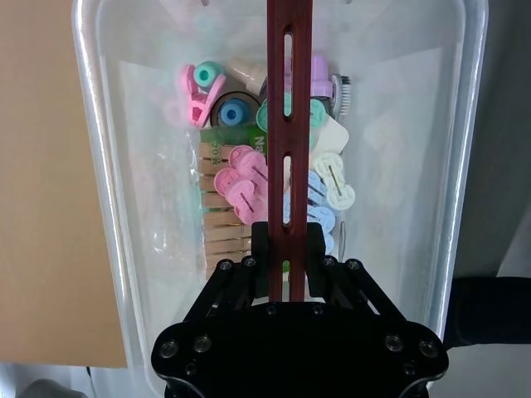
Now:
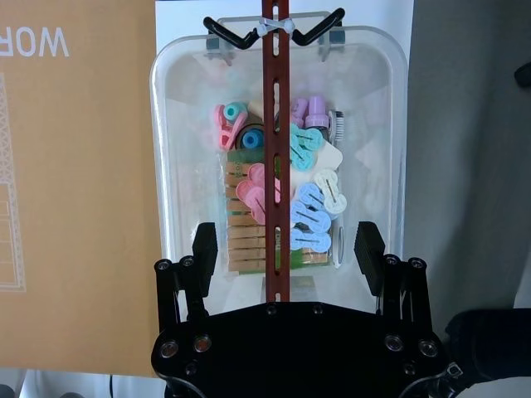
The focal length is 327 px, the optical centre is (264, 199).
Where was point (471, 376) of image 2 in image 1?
[451, 341]
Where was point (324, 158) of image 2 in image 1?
[327, 138]
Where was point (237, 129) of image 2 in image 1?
[213, 99]
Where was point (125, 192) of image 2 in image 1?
[78, 172]
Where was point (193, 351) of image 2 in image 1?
on the gripper
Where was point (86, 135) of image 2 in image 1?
[20, 100]
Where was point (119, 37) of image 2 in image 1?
out of view
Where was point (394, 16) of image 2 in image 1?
out of view
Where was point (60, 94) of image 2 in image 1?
out of view
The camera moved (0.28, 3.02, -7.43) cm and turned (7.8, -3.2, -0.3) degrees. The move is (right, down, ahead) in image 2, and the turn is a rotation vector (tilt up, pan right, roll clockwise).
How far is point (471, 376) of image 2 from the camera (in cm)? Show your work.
Match in image 1: (451, 341)
Lens distortion: small
With the camera's turn undone = (451, 341) rotated by (-7.8, 3.2, 0.3) degrees = (491, 405)
Parallax in y = 405 - 376 = 29 px
Pixels from centre = 405 - 199 = 206 px
Depth = (focal length * move down - pixels from centre * move ahead) / parallax = (327 * 3.02 - 206 * (-7.43)) / 29 = (987.54 - (-1530.58)) / 29 = 2518.12 / 29 = 86.8 cm
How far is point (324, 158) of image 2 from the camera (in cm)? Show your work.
Match in image 1: (327, 138)
Lens distortion: small
With the camera's turn undone = (327, 138) rotated by (-7.8, 3.2, 0.3) degrees = (345, 183)
Parallax in y = 183 - 158 = 25 px
Pixels from centre = 183 - 199 = -16 px
Depth = (focal length * move down - pixels from centre * move ahead) / parallax = (327 * 3.02 - (-16) * (-7.43)) / 25 = (987.54 - 118.88) / 25 = 868.66 / 25 = 34.7 cm
